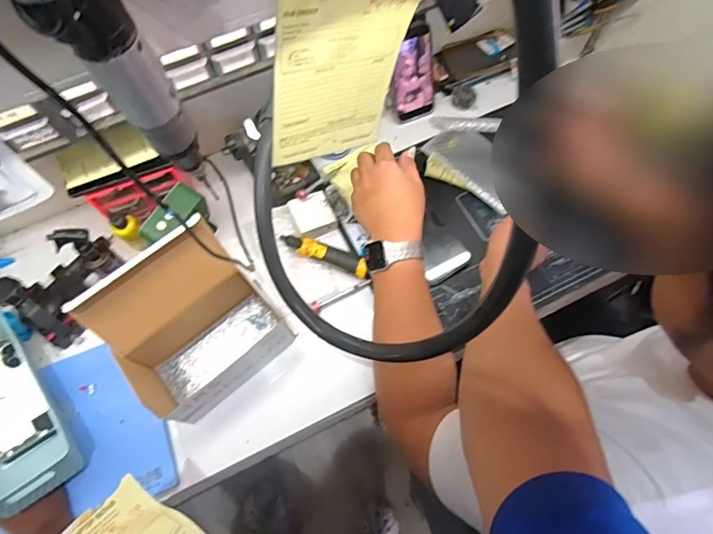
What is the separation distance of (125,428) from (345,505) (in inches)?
32.92

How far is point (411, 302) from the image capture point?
0.538 metres

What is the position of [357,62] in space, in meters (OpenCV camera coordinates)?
(0.001, -0.152, 0.329)

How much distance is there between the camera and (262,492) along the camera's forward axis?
120.8 cm

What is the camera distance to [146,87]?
0.774ft

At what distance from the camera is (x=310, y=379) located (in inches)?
24.25

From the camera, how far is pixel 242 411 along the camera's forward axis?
1.969 ft

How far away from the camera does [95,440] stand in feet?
1.867

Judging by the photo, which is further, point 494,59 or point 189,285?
point 494,59

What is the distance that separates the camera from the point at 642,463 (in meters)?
0.352

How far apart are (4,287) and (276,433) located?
1.272 ft

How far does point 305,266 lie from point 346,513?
0.881m

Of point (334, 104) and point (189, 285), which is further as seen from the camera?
point (189, 285)

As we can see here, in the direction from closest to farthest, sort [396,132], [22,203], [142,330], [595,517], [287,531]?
[595,517]
[22,203]
[142,330]
[396,132]
[287,531]

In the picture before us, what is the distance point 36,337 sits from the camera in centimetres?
63.8

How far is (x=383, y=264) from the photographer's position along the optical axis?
56.0cm

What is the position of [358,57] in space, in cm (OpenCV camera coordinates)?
(0.2, -15.4, 32.6)

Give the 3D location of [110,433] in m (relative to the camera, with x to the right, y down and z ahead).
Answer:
(-0.320, 0.216, 0.575)

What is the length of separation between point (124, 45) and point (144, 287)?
0.354m

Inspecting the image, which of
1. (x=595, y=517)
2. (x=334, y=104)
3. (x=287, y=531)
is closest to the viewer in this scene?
(x=595, y=517)

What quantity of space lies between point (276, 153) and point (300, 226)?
0.316 meters

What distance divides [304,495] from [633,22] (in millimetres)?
1281

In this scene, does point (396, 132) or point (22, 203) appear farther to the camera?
point (396, 132)
